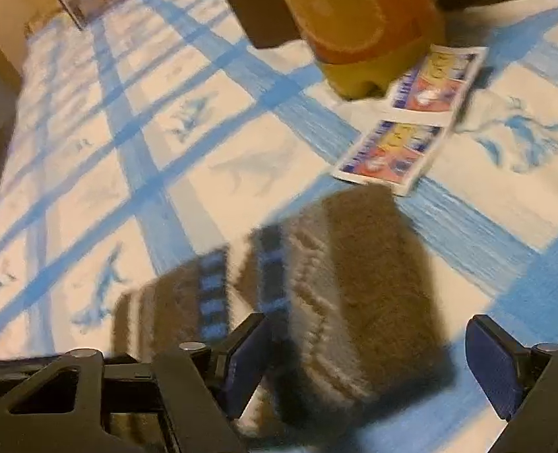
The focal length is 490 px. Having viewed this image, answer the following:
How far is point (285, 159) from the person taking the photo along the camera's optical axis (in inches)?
10.89

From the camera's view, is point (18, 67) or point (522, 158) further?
point (18, 67)

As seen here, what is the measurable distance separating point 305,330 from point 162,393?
91 millimetres

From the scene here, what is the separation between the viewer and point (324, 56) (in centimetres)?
27.5

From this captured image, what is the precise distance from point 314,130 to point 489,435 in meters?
0.196

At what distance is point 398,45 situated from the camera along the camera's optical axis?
0.827ft

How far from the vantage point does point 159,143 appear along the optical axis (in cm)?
36.9

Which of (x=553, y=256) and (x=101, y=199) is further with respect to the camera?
(x=101, y=199)

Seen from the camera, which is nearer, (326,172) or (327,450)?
(327,450)

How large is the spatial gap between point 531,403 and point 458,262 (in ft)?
0.379

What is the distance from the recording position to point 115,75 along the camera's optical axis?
0.555 metres

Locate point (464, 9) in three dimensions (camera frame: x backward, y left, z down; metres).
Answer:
(-0.292, -0.121, -0.147)

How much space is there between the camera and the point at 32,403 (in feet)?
0.250

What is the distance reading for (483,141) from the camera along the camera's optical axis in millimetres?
211

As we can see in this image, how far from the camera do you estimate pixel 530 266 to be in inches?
6.38

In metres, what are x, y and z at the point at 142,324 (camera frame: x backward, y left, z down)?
(-0.215, 0.063, 0.044)

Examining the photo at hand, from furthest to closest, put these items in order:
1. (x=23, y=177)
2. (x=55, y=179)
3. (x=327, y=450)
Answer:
(x=23, y=177) → (x=55, y=179) → (x=327, y=450)

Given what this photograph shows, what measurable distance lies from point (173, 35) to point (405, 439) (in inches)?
20.55

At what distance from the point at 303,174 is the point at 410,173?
0.063 m

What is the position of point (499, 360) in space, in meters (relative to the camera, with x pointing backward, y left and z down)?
(-0.098, -0.048, 0.030)

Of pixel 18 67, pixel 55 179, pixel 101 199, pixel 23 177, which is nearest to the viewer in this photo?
pixel 101 199

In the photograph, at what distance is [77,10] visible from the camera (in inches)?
34.61

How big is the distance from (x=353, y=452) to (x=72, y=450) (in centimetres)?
11.6
